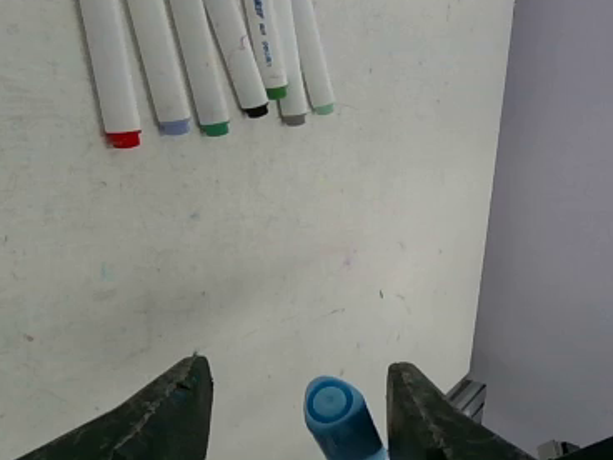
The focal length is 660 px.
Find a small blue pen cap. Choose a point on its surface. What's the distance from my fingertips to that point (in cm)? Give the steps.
Where the fingertips would meet: at (297, 375), depth ≈ 14.9 cm
Small blue pen cap: at (338, 420), depth ≈ 13.1 cm
Ahead = object depth - fingertip depth = 13.1 - 14.9 = -1.8 cm
Right of the fingertips ≈ 0.9 cm
Down from the fingertips ≈ 0.7 cm
Total distance = √(ahead² + right² + down²) = √((-1.8)² + 0.9² + 0.7²) = 2.1 cm
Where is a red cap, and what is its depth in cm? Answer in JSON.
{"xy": [120, 140], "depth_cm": 24.5}
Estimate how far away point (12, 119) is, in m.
0.212
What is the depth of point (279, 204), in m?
0.358
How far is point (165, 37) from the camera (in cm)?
24.9
